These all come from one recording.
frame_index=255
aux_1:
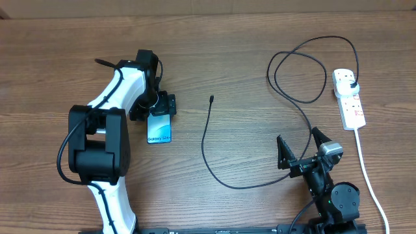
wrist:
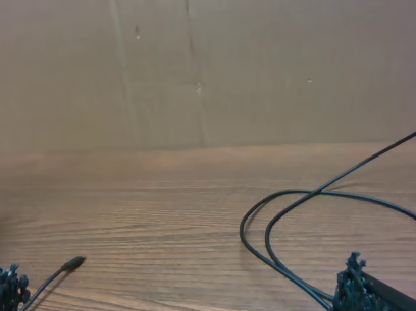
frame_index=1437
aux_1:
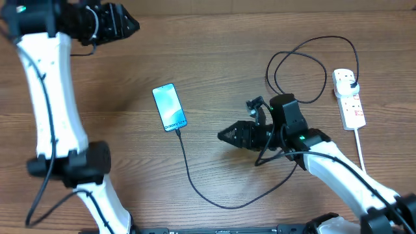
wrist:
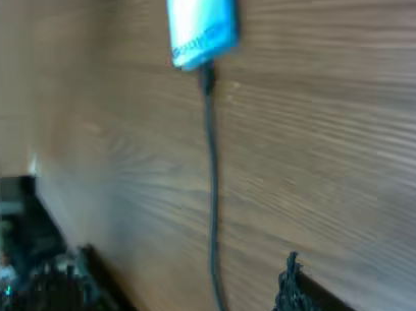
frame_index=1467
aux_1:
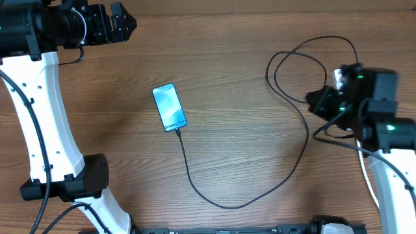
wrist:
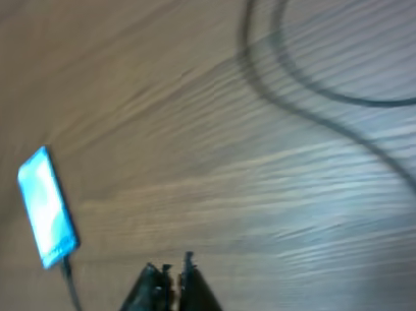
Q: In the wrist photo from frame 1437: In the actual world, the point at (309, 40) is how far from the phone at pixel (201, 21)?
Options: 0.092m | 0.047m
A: 0.092m
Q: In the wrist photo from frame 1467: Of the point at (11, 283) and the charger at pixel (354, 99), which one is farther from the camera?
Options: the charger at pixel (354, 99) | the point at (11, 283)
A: the point at (11, 283)
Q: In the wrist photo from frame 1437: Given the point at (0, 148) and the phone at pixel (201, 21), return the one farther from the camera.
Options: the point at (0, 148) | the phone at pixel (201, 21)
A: the point at (0, 148)
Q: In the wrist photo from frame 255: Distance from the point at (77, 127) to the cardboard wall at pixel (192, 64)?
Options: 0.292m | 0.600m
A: 0.292m
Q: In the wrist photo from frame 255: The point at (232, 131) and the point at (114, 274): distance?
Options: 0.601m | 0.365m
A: 0.365m
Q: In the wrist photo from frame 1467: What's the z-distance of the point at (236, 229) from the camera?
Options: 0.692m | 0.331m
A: 0.331m
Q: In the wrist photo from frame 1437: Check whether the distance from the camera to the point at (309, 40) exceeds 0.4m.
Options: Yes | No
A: No
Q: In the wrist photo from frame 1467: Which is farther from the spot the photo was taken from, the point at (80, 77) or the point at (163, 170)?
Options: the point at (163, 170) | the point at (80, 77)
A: the point at (80, 77)
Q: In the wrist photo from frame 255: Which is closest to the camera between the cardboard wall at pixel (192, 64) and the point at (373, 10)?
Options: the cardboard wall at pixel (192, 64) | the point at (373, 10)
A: the point at (373, 10)
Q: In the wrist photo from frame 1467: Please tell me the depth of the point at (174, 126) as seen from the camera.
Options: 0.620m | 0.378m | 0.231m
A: 0.378m
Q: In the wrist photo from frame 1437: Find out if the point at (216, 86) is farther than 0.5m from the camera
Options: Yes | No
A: No
